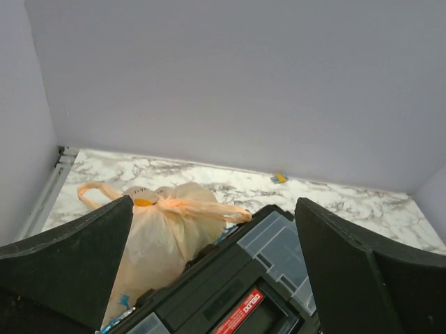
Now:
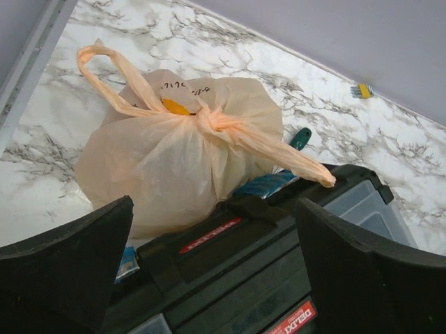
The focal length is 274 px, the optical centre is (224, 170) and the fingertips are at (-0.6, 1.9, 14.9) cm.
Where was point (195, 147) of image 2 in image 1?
[159, 221]
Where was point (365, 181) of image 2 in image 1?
[272, 211]
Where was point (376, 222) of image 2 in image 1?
[287, 232]
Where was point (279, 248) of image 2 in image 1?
[224, 259]
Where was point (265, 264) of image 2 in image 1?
[217, 270]
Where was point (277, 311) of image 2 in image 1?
[234, 297]
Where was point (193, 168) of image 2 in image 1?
[161, 235]
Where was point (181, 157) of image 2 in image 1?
[151, 229]
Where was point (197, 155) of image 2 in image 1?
[162, 226]
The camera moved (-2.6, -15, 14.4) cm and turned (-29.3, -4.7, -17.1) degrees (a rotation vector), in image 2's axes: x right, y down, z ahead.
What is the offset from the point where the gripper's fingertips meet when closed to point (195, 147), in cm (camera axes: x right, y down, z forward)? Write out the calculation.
Same point in image 1: (159, 221)
Lens distortion: small
Without the rotation = (159, 221) rotated by (29.3, 4.7, 17.1) degrees = (189, 60)
Shift in y = 60 - 147 = -87 px
Pixels from centre = 60 - 170 = -110 px
Depth = (focal length * move down - pixels from centre * move ahead) / shift = (274 * (-15) - (-110) * 14.4) / (-87) = (-4110 - (-1584)) / (-87) = -2526 / (-87) = 29.0 cm
Right of the camera = (x - centre x) * depth / focal length = (195 - 224) * 29.0 / 274 = -3.1 cm
Down from the camera = (y - centre y) * depth / focal length = (147 - 170) * 29.0 / 274 = -2.4 cm
Offset = (right, down, depth) - fingertips = (-3.1, -2.4, 29.0) - (-0.6, 1.9, 14.9) = (-2.5, -4.3, 14.1) cm
Between the fingers? no
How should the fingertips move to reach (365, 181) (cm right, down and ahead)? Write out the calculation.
Same point in image 1: (272, 211)
Lens distortion: small
Without the rotation = (272, 211) rotated by (29.3, 4.7, 17.1) degrees = (305, 85)
Shift in y = 85 - 181 = -96 px
Pixels from centre = 85 - 170 = -85 px
Depth = (focal length * move down - pixels from centre * move ahead) / shift = (274 * (-15) - (-85) * 14.4) / (-96) = (-4110 - (-1224)) / (-96) = -2886 / (-96) = 30.1 cm
Right of the camera = (x - centre x) * depth / focal length = (365 - 224) * 30.1 / 274 = 15.5 cm
Down from the camera = (y - centre y) * depth / focal length = (181 - 170) * 30.1 / 274 = 1.2 cm
Offset = (right, down, depth) - fingertips = (15.5, 1.2, 30.1) - (-0.6, 1.9, 14.9) = (16.1, -0.7, 15.2) cm
Between the fingers? no
